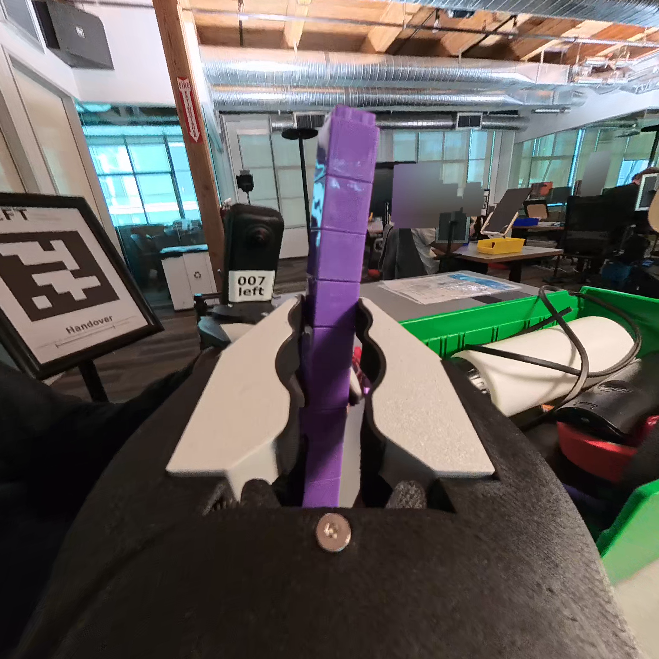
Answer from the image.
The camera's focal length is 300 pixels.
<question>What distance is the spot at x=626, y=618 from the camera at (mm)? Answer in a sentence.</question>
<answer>Measured from the camera, the spot at x=626, y=618 is 156 millimeters away.</answer>
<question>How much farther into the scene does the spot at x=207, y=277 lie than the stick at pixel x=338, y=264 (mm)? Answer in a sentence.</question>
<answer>Relative to the stick at pixel x=338, y=264, the spot at x=207, y=277 is further back by 3718 millimeters.</answer>
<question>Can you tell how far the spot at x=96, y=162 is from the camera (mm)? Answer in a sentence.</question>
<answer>The spot at x=96, y=162 appears at a camera distance of 4141 millimeters.</answer>
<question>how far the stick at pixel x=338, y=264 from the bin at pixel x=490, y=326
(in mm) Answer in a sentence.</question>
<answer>The estimated distance from the bin at pixel x=490, y=326 to the stick at pixel x=338, y=264 is 281 millimeters.</answer>
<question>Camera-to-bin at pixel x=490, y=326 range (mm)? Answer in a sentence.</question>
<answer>The depth at the bin at pixel x=490, y=326 is 337 millimeters.</answer>
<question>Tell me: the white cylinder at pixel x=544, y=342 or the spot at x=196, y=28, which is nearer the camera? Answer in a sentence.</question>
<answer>In this photo, of the white cylinder at pixel x=544, y=342 and the spot at x=196, y=28, the one closer to the camera is the white cylinder at pixel x=544, y=342.</answer>
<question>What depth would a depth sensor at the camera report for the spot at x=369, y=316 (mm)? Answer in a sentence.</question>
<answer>The estimated depth of the spot at x=369, y=316 from the camera is 118 millimeters.</answer>
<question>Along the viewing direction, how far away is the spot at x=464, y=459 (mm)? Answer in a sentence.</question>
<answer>Looking through the camera, the spot at x=464, y=459 is about 67 millimeters away.</answer>
